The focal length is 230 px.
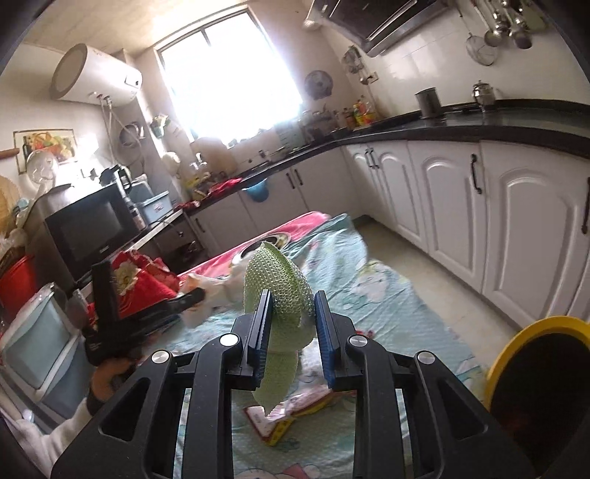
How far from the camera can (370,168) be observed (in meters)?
1.299

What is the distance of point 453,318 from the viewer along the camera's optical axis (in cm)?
76.4

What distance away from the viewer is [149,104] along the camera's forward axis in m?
1.622

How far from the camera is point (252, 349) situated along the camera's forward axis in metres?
0.076

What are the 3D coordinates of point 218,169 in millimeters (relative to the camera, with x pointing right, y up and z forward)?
(-717, 695, 2006)

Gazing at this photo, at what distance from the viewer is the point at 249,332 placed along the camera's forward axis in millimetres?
87

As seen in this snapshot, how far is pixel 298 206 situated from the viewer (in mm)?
1686

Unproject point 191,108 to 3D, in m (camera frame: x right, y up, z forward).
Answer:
(-1.029, 1.350, 1.838)

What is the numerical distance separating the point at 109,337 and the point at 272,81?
238.5 cm

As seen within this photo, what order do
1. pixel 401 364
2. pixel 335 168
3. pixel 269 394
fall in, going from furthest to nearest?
pixel 335 168 > pixel 269 394 > pixel 401 364

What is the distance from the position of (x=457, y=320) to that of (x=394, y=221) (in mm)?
746

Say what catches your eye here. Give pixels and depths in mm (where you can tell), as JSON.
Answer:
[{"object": "yellow-rimmed bin", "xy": [538, 391]}, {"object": "red cushion", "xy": [140, 284], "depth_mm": 578}, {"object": "green foam net", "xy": [275, 286]}, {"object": "microwave", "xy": [85, 228]}, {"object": "blanket", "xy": [384, 295], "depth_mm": 344}, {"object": "pink packet", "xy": [284, 416], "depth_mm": 202}]

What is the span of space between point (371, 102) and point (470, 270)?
156.7 cm

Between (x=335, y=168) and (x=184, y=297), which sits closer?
(x=184, y=297)

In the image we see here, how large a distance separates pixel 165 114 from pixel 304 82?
1414 millimetres

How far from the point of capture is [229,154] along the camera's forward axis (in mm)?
2013

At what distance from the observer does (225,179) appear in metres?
2.013
